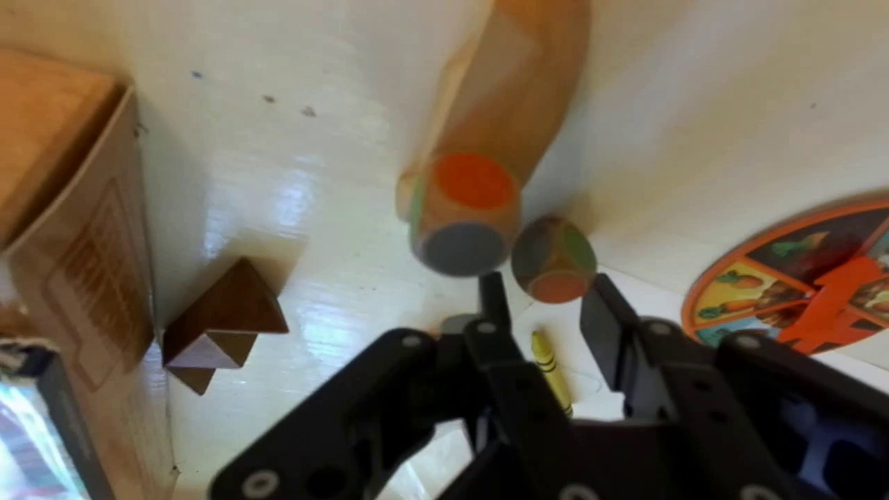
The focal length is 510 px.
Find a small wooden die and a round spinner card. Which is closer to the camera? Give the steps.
Small wooden die: pixel (553, 260), depth ≈ 13.8 cm
Round spinner card: pixel (799, 285), depth ≈ 17.4 cm
Depths: 13.8 < 17.4
Answer: small wooden die
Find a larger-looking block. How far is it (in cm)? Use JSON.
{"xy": [467, 222], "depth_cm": 9.2}
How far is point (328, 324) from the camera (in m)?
0.198
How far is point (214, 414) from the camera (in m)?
0.262
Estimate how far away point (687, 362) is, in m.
0.108
